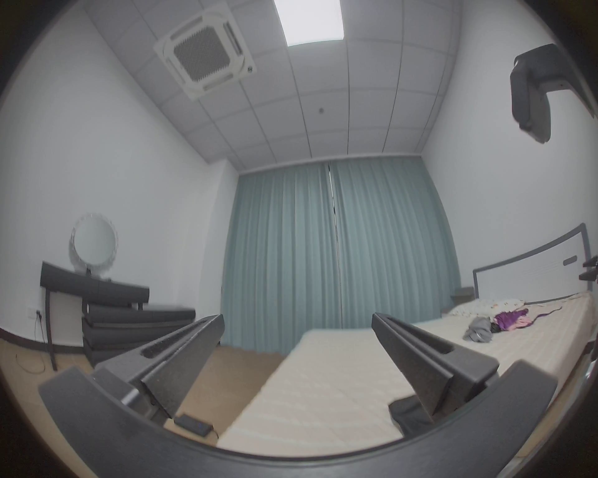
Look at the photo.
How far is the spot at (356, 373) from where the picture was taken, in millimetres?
The camera is 572 millimetres from the spot at (356, 373).
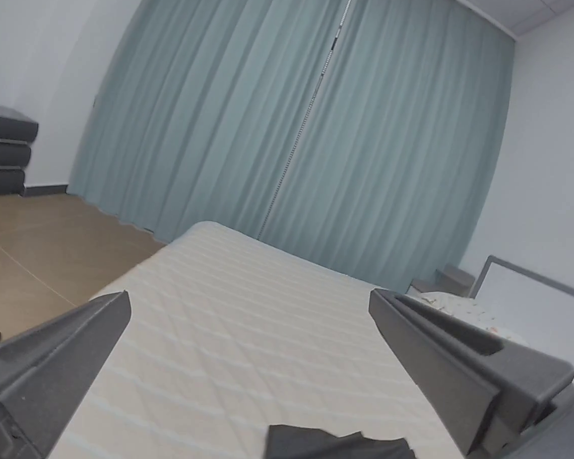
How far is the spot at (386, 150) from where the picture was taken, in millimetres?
The camera is 1839 millimetres from the spot at (386, 150).
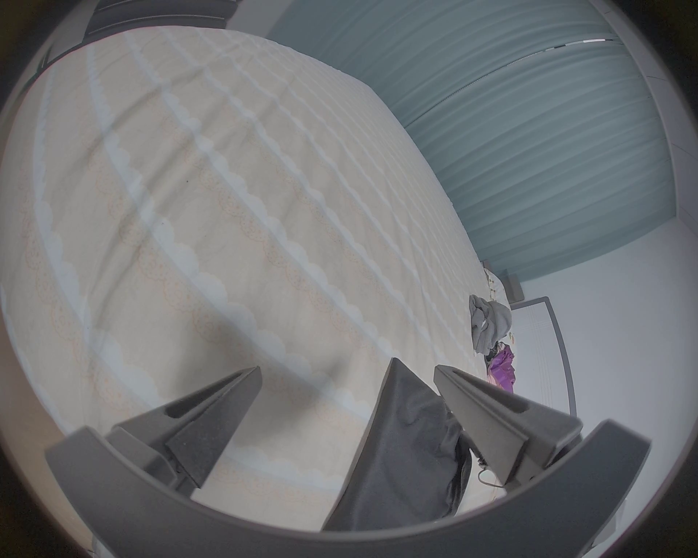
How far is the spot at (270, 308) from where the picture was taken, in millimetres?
The camera is 138 millimetres from the spot at (270, 308).
